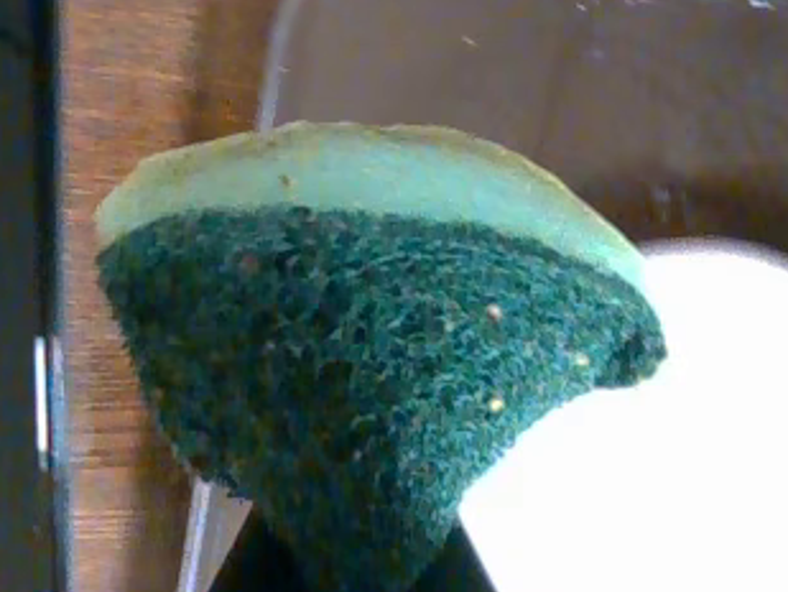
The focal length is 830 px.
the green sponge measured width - 4.5 cm
